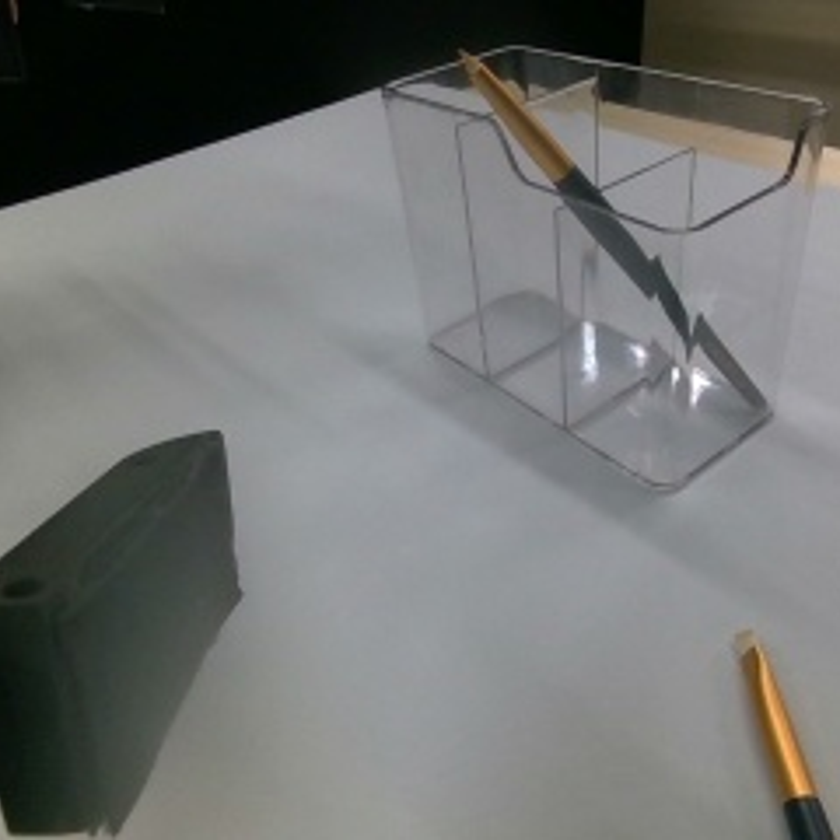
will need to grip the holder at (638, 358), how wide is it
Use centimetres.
13.1 centimetres
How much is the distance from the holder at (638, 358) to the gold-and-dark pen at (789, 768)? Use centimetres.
10.4 centimetres
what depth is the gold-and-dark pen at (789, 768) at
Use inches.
6.1 inches
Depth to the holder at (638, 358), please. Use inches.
8.2 inches
